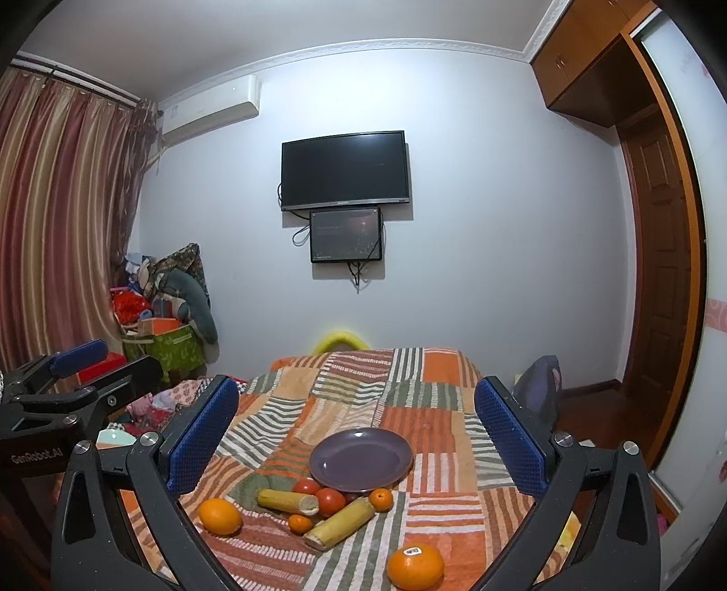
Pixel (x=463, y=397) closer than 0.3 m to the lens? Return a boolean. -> False
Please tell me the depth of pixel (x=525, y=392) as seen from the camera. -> 1.30 m.
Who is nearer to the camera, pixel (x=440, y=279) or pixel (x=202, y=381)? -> Pixel (x=202, y=381).
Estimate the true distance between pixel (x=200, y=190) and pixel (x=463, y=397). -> 1.95 m.
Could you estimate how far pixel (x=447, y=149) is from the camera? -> 1.40 m.
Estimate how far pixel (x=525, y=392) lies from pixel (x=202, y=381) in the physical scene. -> 1.64 m.
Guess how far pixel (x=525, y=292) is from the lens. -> 1.45 m.
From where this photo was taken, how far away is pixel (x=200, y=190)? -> 1.63 m.
